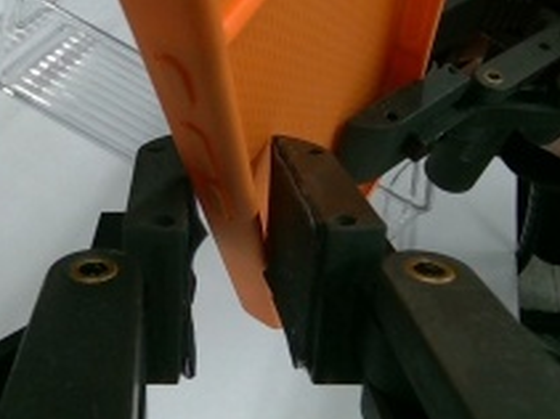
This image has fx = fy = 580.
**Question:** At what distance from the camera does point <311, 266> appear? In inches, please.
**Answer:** 3.2 in

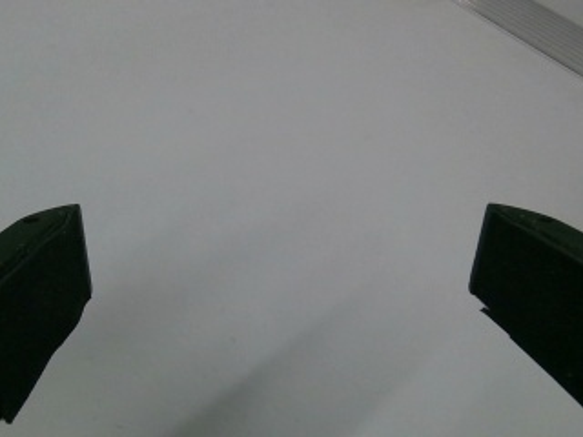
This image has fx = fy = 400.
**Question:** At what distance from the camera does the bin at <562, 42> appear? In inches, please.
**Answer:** 15.8 in

